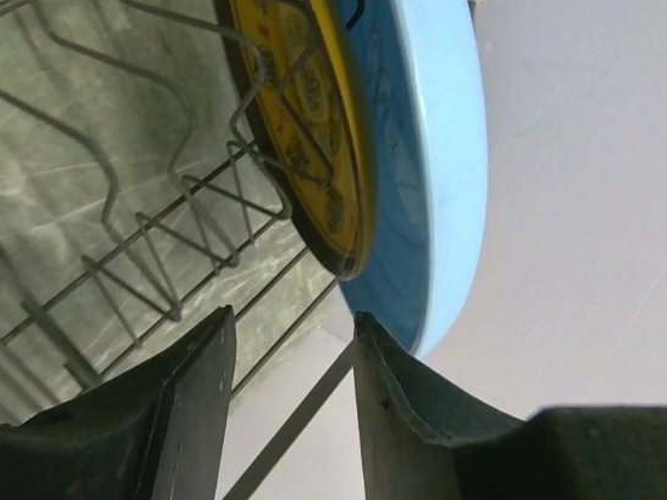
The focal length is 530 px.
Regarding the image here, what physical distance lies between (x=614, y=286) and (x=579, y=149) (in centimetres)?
8.9

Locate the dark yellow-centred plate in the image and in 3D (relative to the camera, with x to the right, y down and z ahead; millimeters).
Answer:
[310, 126], at (-10, -51, 218)

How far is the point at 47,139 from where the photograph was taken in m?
0.211

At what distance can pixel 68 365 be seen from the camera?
26.8cm

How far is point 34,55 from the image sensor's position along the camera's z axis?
7.59 inches

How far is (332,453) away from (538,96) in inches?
12.54

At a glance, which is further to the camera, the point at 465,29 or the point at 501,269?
the point at 501,269

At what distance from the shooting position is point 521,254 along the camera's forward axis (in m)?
0.342

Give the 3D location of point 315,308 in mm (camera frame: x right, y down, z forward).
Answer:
(-17, 52, 473)

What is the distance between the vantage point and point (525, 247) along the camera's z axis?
33.7 cm

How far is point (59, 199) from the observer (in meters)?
0.226

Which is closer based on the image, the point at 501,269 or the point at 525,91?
the point at 525,91

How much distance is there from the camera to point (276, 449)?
0.251 metres

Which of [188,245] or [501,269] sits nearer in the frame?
[188,245]

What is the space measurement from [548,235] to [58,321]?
0.278 meters

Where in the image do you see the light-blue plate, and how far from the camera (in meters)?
[431, 153], 0.123 meters

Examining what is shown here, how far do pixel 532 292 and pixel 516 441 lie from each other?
1.109 ft

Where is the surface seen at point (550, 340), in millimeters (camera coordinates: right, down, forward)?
(150, 63, 368)

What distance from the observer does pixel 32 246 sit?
22.4 cm
